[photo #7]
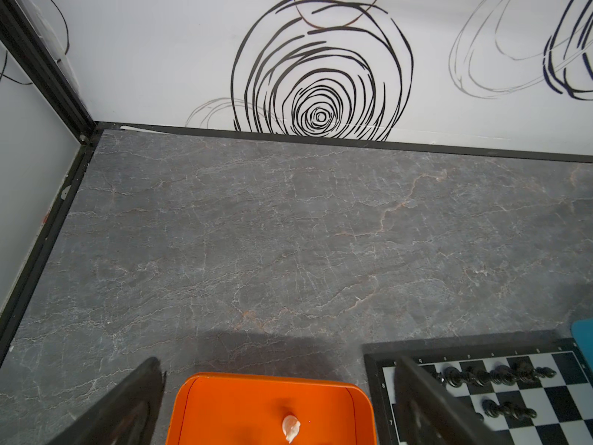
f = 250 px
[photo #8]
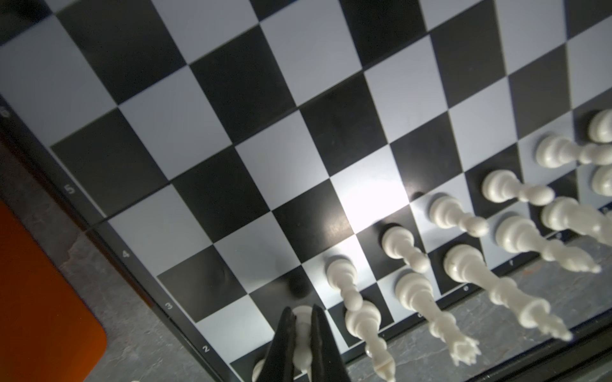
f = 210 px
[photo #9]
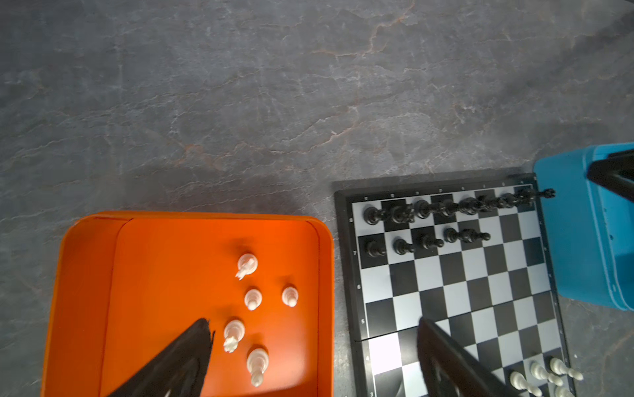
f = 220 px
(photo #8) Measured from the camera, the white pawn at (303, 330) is 9 cm away.
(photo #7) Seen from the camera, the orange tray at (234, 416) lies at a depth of 26 cm.
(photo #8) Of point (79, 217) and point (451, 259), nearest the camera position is point (79, 217).
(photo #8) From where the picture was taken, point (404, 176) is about 11 cm away.
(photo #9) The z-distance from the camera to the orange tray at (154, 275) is 20 cm.
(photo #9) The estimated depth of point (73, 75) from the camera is 20 cm.
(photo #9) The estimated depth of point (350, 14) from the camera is 27 cm.
